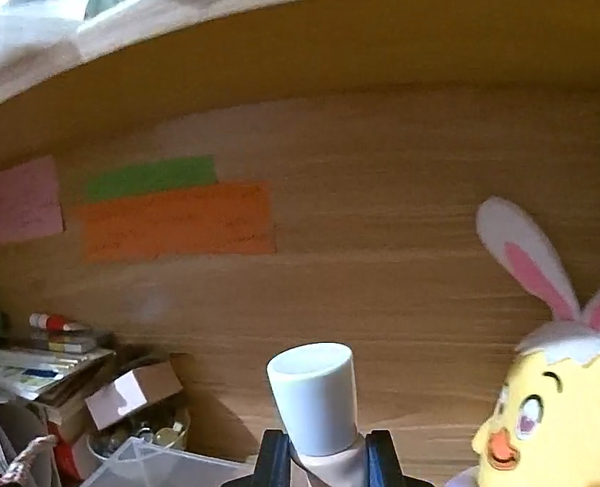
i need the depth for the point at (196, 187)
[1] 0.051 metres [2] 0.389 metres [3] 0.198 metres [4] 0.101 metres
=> 2
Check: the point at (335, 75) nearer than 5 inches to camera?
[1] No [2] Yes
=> 1
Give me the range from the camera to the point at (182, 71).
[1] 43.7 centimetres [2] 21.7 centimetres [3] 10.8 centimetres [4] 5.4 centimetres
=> 2
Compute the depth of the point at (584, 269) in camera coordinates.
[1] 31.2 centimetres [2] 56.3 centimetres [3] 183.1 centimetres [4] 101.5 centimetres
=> 1
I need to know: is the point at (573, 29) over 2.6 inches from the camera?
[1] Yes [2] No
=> 1
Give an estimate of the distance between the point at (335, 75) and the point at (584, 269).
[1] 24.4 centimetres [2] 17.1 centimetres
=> 1
